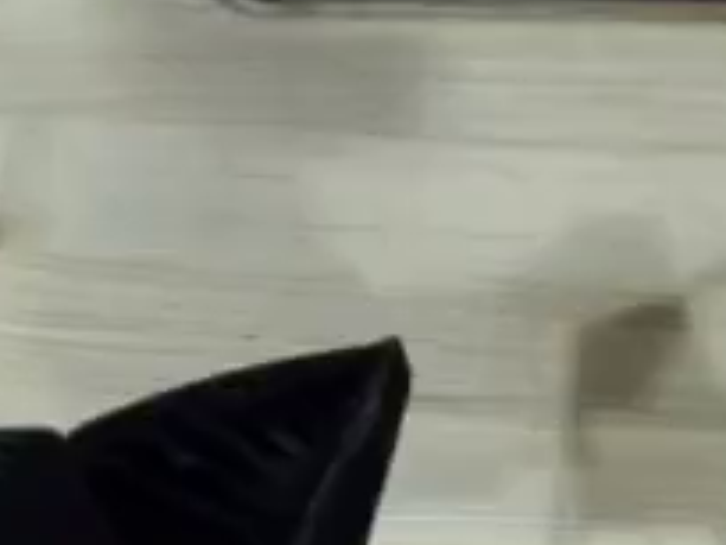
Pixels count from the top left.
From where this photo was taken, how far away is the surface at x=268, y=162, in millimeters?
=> The depth is 459mm.
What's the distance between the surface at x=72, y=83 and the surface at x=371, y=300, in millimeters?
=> Best guess: 126mm.
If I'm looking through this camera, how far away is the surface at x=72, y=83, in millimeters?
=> Approximately 477mm.
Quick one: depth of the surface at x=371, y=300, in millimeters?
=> Close to 449mm.
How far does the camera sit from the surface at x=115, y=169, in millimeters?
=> Around 472mm.
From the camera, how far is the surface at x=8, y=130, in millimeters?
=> It's about 481mm away.
